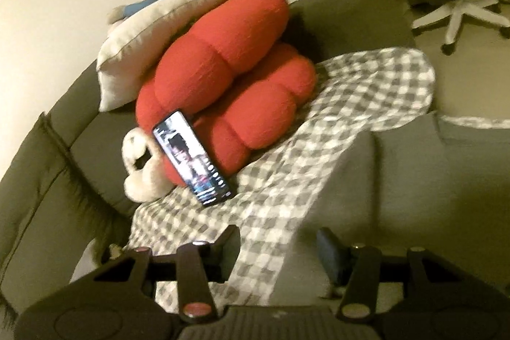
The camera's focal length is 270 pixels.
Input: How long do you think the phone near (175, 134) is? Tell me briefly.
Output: 15.4 centimetres, roughly.
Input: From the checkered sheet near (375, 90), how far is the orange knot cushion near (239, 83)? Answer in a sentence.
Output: My estimate is 22.1 centimetres.
